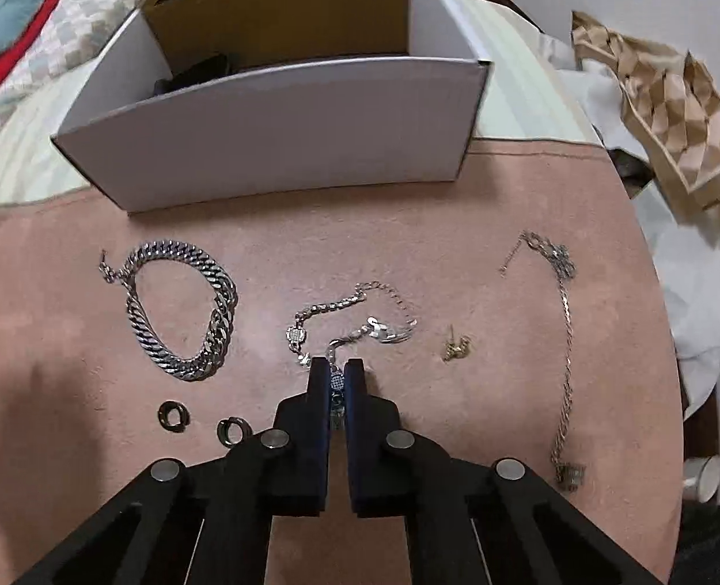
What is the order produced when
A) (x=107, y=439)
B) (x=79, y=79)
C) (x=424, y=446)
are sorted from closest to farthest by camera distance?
1. (x=424, y=446)
2. (x=107, y=439)
3. (x=79, y=79)

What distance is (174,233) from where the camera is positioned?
0.161 metres

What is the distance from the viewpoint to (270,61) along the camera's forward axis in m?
0.200

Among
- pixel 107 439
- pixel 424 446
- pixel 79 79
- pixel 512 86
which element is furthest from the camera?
pixel 79 79

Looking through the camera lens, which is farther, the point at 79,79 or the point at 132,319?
the point at 79,79

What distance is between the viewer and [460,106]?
0.387 ft

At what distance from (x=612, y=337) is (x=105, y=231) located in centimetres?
27.2

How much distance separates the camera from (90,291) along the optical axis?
0.495 ft

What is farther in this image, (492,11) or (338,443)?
(492,11)

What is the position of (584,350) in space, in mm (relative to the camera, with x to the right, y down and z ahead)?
(101, 27, 135)

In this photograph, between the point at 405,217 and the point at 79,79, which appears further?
the point at 79,79

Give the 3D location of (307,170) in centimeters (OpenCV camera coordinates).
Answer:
(-2.3, -5.5, 15.1)

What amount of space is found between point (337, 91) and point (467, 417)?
13.0 centimetres

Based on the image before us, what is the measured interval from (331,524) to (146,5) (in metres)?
0.296

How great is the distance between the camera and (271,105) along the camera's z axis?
11.2 centimetres

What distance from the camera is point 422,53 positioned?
0.172 metres

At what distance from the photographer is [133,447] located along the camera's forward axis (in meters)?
0.124

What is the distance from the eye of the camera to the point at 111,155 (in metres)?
0.120

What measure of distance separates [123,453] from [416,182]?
0.622 ft

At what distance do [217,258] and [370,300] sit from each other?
73mm

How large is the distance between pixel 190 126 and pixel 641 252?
0.749 feet

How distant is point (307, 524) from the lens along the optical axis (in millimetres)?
115

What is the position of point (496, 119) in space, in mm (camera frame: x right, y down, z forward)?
(82, -100, 181)
